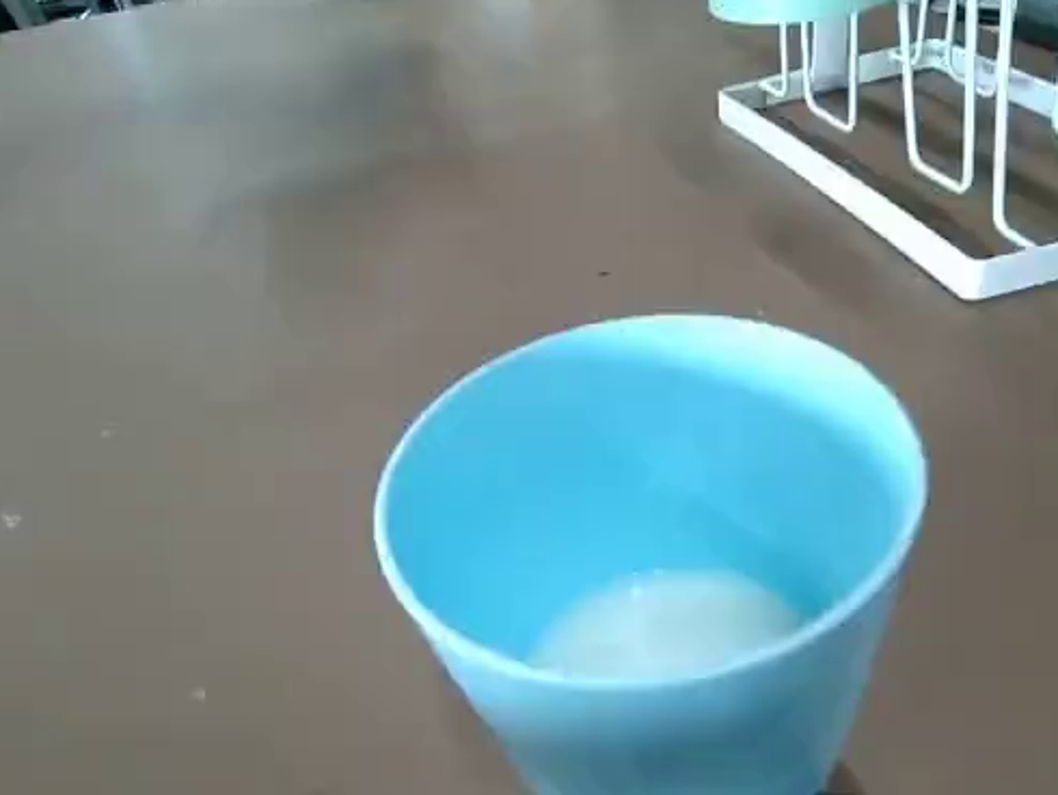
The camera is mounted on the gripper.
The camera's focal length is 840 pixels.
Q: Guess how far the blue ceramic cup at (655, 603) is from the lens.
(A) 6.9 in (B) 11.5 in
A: (A) 6.9 in
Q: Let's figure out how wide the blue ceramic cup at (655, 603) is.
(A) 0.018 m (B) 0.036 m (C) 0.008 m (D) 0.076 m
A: (D) 0.076 m
